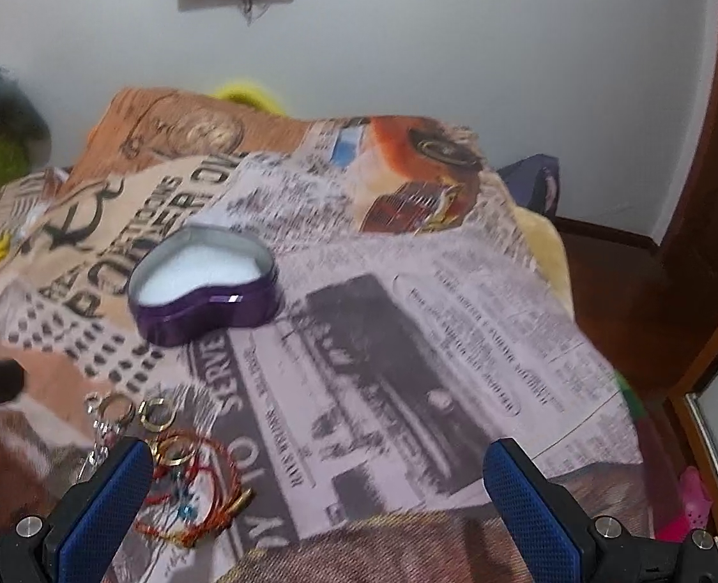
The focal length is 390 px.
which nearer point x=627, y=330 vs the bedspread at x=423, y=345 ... the bedspread at x=423, y=345
